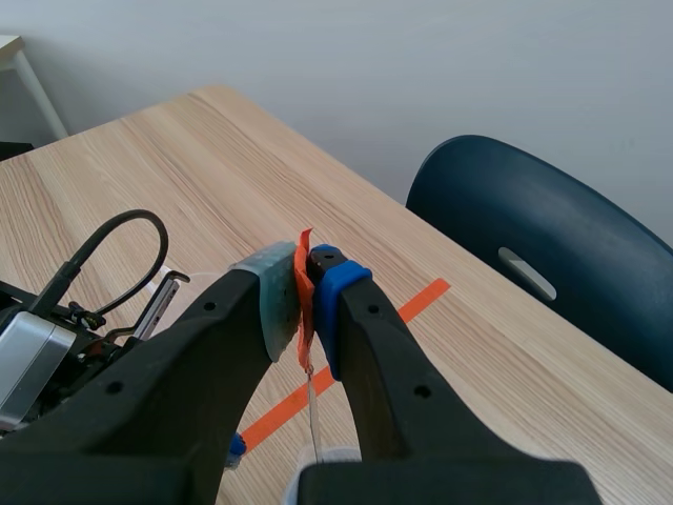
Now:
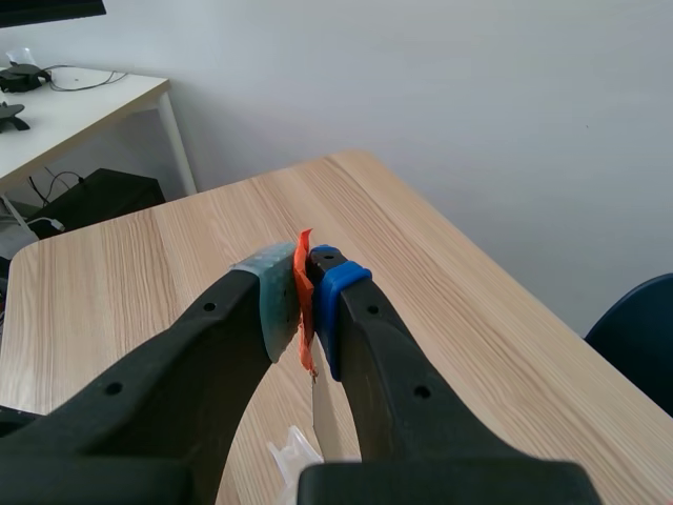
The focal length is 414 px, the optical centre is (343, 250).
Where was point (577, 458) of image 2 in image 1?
[380, 271]
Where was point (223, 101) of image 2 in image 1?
[87, 56]
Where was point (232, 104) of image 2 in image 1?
[98, 58]
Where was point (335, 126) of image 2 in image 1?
[204, 71]
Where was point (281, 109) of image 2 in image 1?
[148, 59]
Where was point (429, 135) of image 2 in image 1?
[289, 70]
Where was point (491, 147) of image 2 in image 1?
[343, 76]
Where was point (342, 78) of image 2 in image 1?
[200, 22]
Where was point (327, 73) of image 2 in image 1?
[185, 18]
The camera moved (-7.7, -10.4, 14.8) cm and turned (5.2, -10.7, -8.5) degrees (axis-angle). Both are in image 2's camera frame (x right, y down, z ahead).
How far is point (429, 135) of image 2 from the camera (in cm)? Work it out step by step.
In image 1: (289, 70)
Lens distortion: small
Without the rotation = (289, 70) rotated by (-5.2, 10.7, 8.5) degrees = (390, 113)
Disparity in x = 390 - 429 = -39 px
Pixels from centre = 390 - 343 = 47 px
Depth = (focal length * move right - pixels from centre * move ahead) / disparity = (414 * (-7.7) - 47 * 14.8) / (-39) = (-3187.8 - 695.6) / (-39) = -3883.4 / (-39) = 99.6 cm
